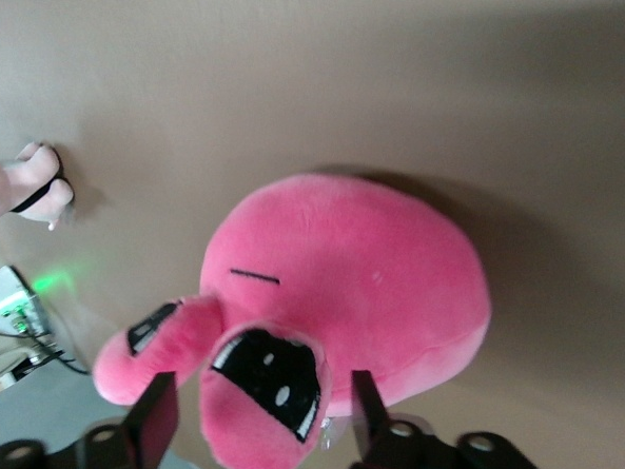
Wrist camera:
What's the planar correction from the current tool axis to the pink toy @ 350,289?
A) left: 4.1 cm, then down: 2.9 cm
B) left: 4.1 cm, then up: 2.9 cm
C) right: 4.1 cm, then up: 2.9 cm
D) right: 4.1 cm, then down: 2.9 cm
C)
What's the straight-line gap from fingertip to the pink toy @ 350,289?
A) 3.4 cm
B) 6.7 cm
B)
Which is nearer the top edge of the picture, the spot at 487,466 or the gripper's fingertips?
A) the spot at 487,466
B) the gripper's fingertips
B)
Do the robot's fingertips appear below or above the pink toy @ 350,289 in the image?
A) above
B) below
B)
